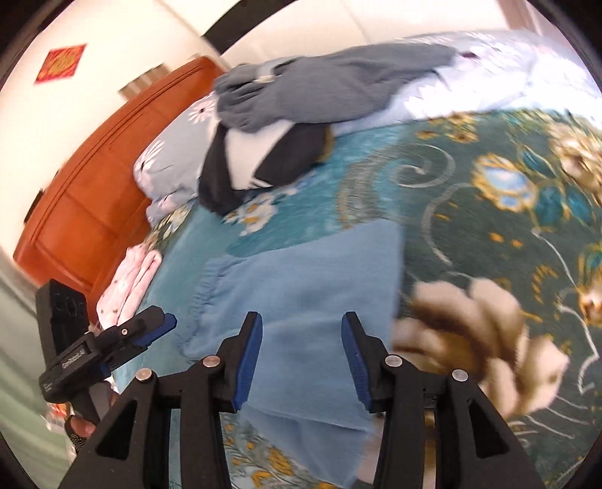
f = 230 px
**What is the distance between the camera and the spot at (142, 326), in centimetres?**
14.6 centimetres

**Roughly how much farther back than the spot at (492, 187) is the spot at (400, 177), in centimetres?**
7.8 centimetres

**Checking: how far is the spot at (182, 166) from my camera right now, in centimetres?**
62.9 centimetres

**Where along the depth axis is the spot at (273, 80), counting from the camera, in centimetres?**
31.3 centimetres

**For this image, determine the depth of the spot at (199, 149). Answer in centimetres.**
66.3 centimetres

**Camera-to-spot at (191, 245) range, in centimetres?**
48.9 centimetres

